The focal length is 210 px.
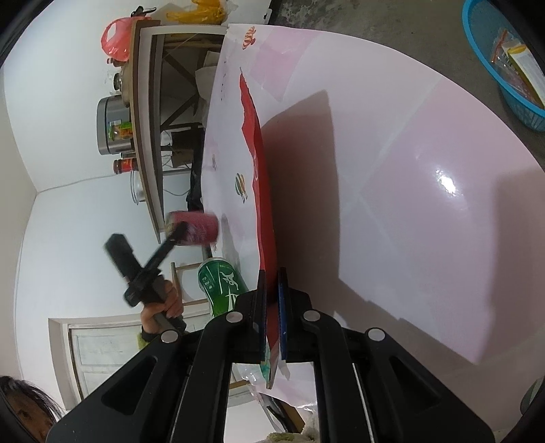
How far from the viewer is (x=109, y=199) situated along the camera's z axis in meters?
1.777

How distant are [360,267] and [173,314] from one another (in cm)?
34.3

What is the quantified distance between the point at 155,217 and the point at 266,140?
104.8 cm

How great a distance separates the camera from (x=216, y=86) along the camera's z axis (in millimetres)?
384

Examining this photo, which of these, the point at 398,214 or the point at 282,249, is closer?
the point at 398,214

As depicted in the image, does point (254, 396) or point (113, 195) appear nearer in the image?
point (254, 396)

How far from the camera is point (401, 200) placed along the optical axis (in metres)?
0.077

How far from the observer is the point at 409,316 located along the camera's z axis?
74 mm

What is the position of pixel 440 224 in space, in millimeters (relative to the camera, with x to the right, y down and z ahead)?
(65, 0, 61)

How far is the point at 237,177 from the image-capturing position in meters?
0.295

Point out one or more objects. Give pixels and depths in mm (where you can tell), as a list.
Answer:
- green cylindrical can [221,285]: 303 mm
- flat red foil snack packet [261,191]
- blue plastic basket [504,65]

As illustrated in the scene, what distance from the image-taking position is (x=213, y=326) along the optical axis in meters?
0.072

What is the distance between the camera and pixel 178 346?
0.060 m

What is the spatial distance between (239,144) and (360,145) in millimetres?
207

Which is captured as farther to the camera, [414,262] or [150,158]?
[150,158]

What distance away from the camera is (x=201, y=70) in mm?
945

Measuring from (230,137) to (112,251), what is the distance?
0.885 ft

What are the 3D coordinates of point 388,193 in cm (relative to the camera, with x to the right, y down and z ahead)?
(5.3, -1.4, 8.3)
